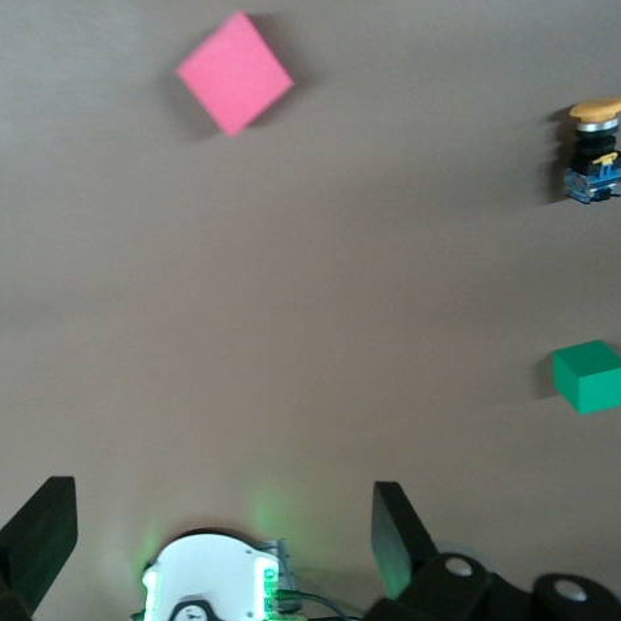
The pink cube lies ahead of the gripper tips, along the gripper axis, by 21.0 cm.
